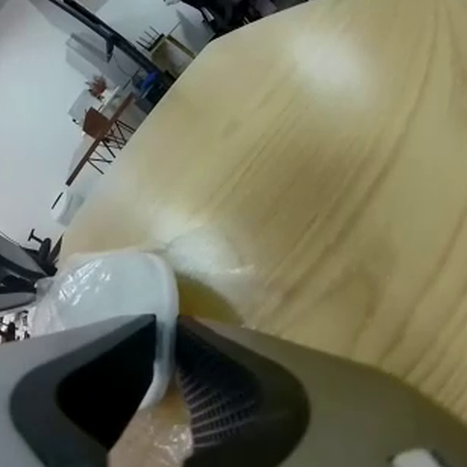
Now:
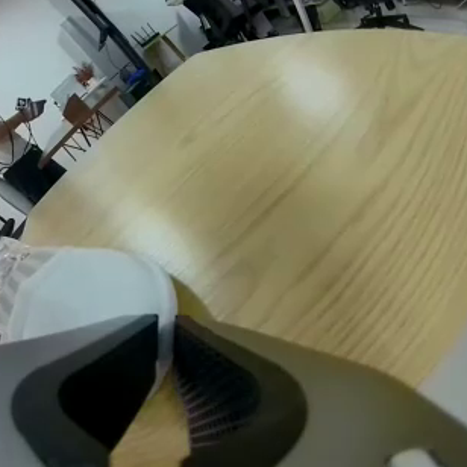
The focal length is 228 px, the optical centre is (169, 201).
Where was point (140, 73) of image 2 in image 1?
[152, 77]
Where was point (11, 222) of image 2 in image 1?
[47, 241]
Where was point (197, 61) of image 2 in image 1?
[214, 48]
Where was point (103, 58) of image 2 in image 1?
[113, 68]
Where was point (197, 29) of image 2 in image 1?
[201, 23]
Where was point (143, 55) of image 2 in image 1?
[152, 58]
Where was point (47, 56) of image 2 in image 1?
[58, 76]
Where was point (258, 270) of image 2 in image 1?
[365, 280]
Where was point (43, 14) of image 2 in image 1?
[47, 36]
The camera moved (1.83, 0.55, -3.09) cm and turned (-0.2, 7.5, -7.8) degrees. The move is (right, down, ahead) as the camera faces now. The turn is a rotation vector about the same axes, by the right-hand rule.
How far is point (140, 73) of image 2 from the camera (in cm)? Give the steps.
Same point in image 1: (152, 77)
Lens distortion: too large to triangulate
Depth ~ 163.5 cm
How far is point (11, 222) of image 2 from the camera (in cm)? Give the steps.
Same point in image 1: (47, 241)
Lens distortion: too large to triangulate
Depth ~ 230.3 cm
